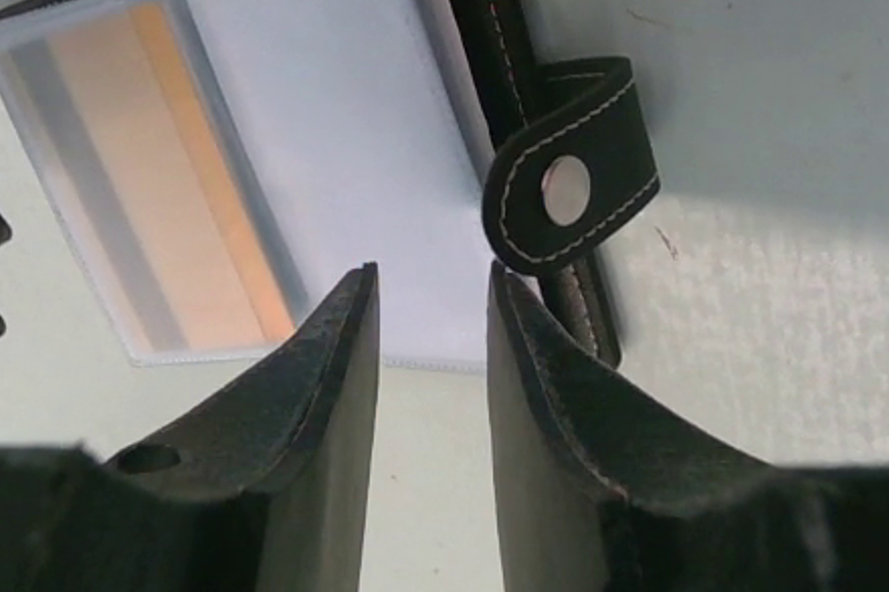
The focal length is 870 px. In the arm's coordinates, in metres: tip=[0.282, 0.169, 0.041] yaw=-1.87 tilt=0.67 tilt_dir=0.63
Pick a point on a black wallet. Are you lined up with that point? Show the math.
Black wallet: pixel (572, 172)
Spot straight below the gripper: (487, 240)
Offset right in the image ≈ 0.023 m
Offset up in the image ≈ 0.029 m
Image right, in the arm's axes = (cos(yaw), sin(yaw)) = (cos(-1.87), sin(-1.87)) = (-0.295, -0.956)
Image up, in the arm's axes = (-sin(yaw), cos(yaw)) = (0.956, -0.295)
Move = offset right × image right + offset up × image up = 0.023 × (-0.295, -0.956) + 0.029 × (0.956, -0.295) = (0.021, -0.031) m
Goal = tip + move = (0.282, 0.169) + (0.021, -0.031) = (0.303, 0.138) m
Distance to move = √(0.021² + (-0.031)²) = 0.037 m
Lined up (within 0.02 m)? 0.037 ≥ 0.02, so no
